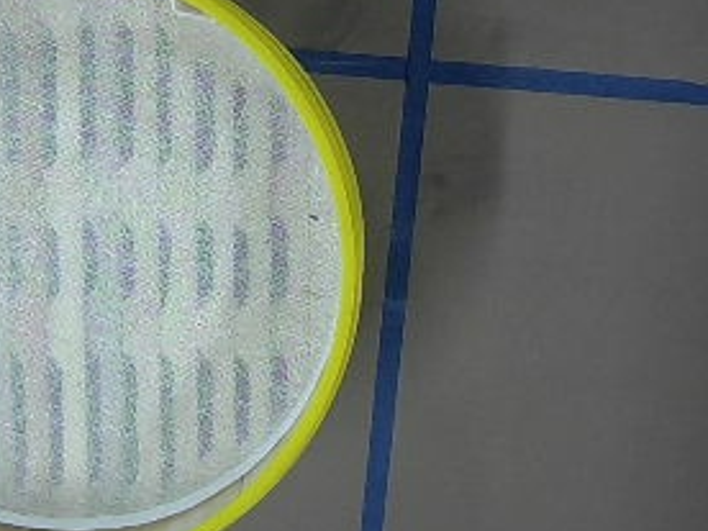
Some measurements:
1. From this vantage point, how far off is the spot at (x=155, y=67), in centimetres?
approx. 42.0 centimetres
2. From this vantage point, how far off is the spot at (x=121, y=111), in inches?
approx. 16.6 inches
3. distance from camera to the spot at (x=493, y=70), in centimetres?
approx. 51.0 centimetres
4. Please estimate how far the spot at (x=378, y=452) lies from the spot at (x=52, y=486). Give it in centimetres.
approx. 15.2 centimetres
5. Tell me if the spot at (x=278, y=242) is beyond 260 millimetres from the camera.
yes
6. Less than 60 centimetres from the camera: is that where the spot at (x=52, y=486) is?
yes
